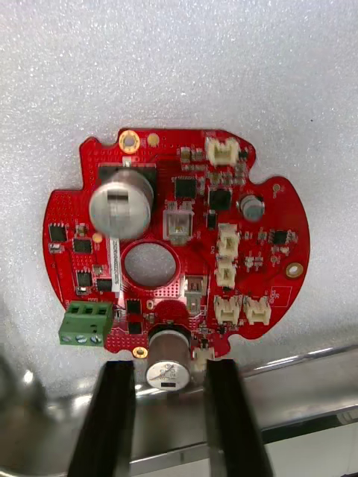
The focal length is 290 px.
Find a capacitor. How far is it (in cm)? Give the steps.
Position in the image: (126, 204)
Opposite edges: (91, 196), (150, 209)
Apparent size = √((150 − 91)² + (209 − 196)²) = 60 px
Actual size ≈ 1.5 cm
Depth = focal length × actual size / apparent size = 290 × 1.5 / 60 = 7.2 cm
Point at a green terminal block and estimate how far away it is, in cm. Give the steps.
Position in the image: (80, 323)
Opposite edges: (62, 322), (111, 325)
Apparent size = √((111 − 62)² + (325 − 322)²) = 49 px
Actual size ≈ 1.7 cm
Depth = focal length × actual size / apparent size = 290 × 1.7 / 49 = 10.1 cm
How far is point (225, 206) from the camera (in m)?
0.091
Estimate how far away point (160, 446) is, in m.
0.118
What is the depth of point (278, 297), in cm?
10.6
